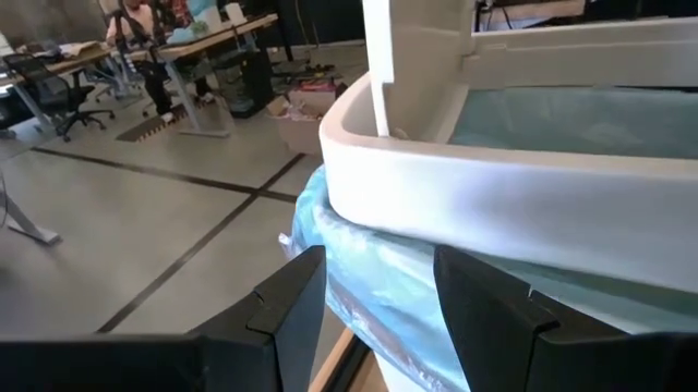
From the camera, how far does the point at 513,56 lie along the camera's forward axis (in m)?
0.23

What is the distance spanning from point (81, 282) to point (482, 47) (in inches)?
93.15

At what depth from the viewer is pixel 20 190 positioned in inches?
123.21

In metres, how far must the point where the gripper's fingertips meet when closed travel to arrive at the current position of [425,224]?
0.03

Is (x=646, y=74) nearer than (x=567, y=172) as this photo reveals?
No

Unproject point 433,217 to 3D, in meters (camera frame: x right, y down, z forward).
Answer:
(0.030, 0.007, 0.129)

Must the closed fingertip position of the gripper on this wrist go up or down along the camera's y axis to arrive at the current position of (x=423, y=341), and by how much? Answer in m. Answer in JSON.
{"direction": "down", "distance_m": 0.037}

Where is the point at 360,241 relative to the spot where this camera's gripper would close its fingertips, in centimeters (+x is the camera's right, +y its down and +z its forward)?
(-0.6, -0.2, 3.5)

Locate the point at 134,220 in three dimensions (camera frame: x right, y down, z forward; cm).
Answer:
(-144.8, 14.5, 234.1)

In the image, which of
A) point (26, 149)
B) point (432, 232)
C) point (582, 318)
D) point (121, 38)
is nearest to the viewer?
point (582, 318)

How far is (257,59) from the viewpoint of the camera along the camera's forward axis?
3.41 meters

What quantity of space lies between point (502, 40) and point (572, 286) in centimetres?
17.5

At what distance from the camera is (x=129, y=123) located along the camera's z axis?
4117mm

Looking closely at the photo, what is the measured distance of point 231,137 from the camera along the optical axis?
10.469 feet

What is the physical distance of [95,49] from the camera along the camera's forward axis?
4.07 metres

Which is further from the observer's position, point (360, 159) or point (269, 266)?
point (269, 266)

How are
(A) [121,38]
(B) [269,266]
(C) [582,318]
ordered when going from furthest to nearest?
(A) [121,38] > (B) [269,266] > (C) [582,318]

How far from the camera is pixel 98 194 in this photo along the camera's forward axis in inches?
108.86

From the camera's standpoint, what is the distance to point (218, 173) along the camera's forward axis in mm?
2652

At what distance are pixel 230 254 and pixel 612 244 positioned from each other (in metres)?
1.92

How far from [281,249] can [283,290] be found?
5.864 ft

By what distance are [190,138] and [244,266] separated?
209.2 centimetres

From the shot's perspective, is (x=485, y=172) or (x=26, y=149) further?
(x=26, y=149)

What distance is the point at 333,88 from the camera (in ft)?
8.21

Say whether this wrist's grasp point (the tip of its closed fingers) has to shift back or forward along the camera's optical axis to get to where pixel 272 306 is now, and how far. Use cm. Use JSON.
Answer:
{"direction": "back", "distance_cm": 4.3}

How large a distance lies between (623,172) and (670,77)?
0.17 m

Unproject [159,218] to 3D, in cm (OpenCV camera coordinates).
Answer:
(-125.9, 12.8, 230.6)
